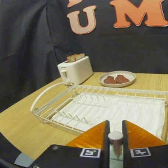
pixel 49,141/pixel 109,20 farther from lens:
pixel 109,20
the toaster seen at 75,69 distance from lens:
25 inches
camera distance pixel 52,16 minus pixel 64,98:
12 inches
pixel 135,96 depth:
17 inches
